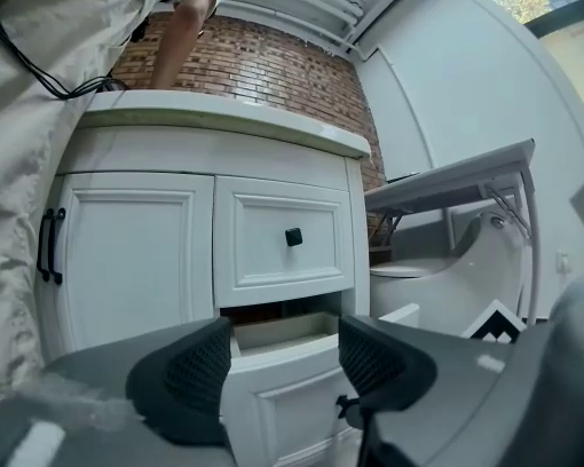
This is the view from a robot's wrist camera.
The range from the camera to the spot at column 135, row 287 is 19 centimetres.
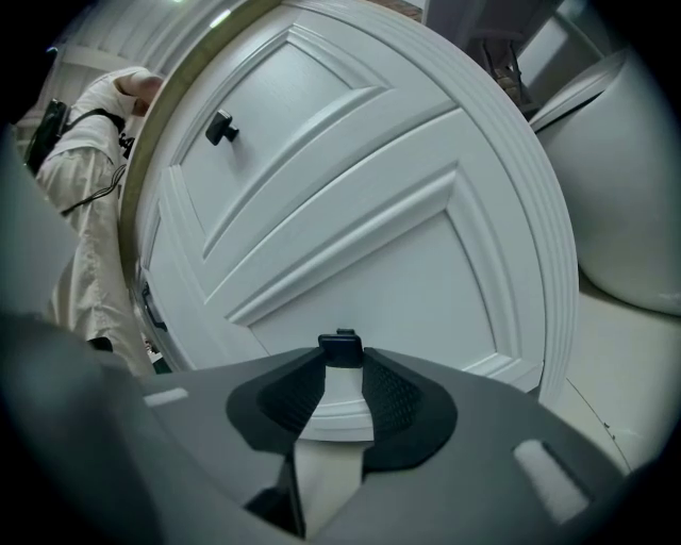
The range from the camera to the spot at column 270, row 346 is 14 centimetres.
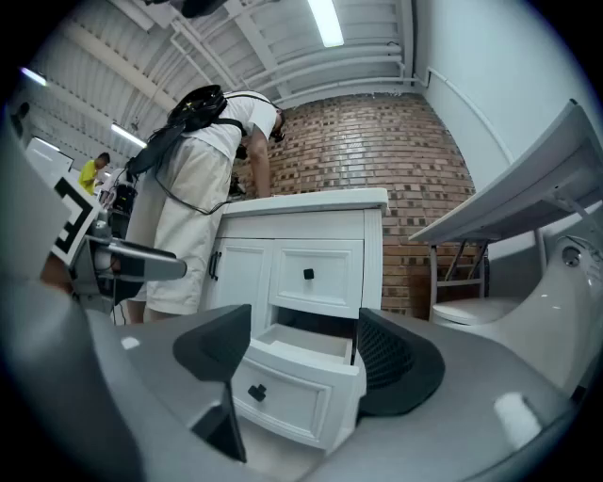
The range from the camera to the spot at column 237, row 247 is 53 centimetres.
